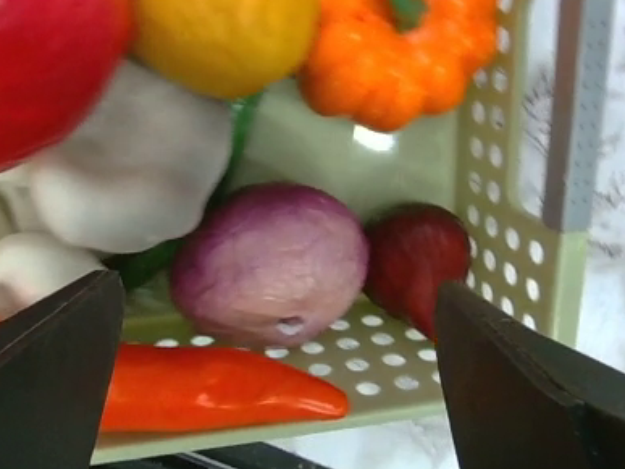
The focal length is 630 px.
The orange pumpkin located at (x=401, y=5) — how far ahead of the fingertips along the approach axis? I need it in centimeters. A rough figure will do. Tell me briefly.
Around 9cm to go.
Am I, at my fingertips, closer than 3.9cm to the orange-red carrot located at (x=201, y=387)? Answer yes or no.
no
If the gripper were to line up with the orange pumpkin located at (x=401, y=5), would it shift left or right? Tell me briefly.
Should be right.
What's the depth of the purple onion located at (x=272, y=262) in this frame? I need it in centimeters. A rough figure will do. Tell me briefly.
It's 22cm away.
